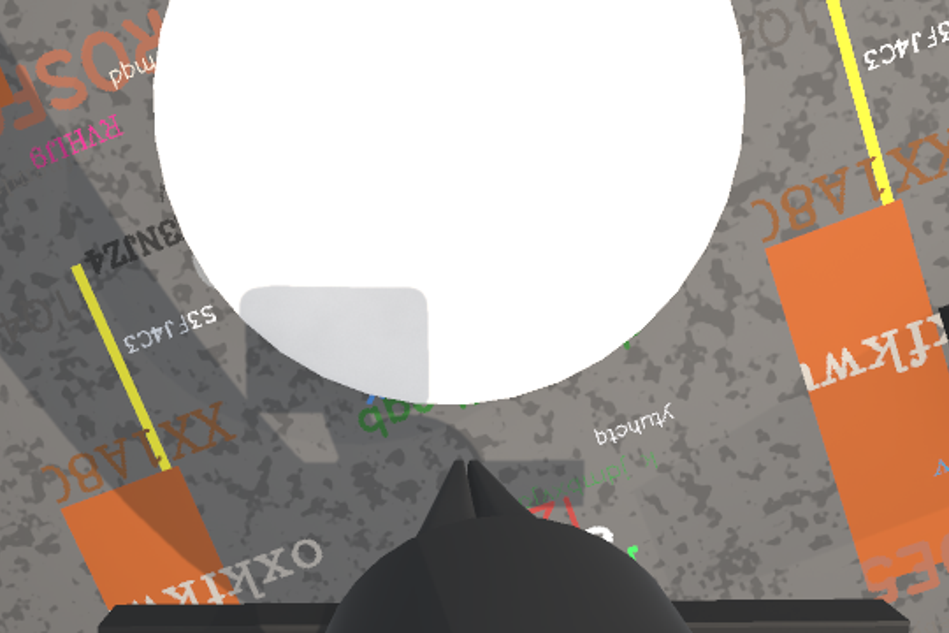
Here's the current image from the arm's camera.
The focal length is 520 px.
Operator: how far to strafe and how far to raise or lower to aim at the plate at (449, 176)
Reply in plain English.
Robot: Lining up the fingers on the plate means moving them 0.2cm to the left and 9.4cm up.
Operator: Is the surface at (276, 410) leftwards compared to the claw? Yes or no?
Robot: yes
Operator: For the TCP to reach the surface at (948, 164), what translation is needed in the TCP frame? Reply in plain English.
Robot: Expressed in the hand's own frame, the displacement to the surface at (948, 164) is 21.0cm to the right, 9.9cm up and 8.6cm forward.
Operator: Would moving the gripper 5.9cm in its pointing direction leave it still before the plate? Yes or no?
Robot: yes
Operator: what depth is the surface at (668, 475) at
Reply in plain English.
Robot: The distance from the camera to the surface at (668, 475) comes out to 23.5cm.
Operator: The surface at (668, 475) — left of the gripper or not? Yes or no?
Robot: no
Operator: How much more forward travel do the fingers need to be level with the surface at (276, 410)? Reply in plain English.
Robot: The remaining forward travel before the fingers are even with the surface at (276, 410) is 8.3cm.
